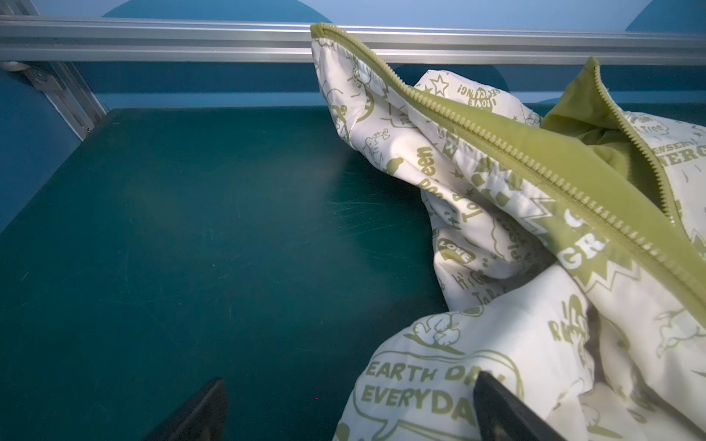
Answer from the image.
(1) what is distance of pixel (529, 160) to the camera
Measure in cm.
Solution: 13.7 centimetres.
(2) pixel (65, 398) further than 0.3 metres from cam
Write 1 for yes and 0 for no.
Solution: 0
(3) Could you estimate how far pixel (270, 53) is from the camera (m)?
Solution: The depth is 0.281 metres.
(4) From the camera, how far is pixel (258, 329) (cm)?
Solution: About 17.2 centimetres.
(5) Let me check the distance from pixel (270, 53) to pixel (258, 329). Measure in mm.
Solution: Somewhere around 281 millimetres.
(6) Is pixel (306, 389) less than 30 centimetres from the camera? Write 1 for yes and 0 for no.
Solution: 1
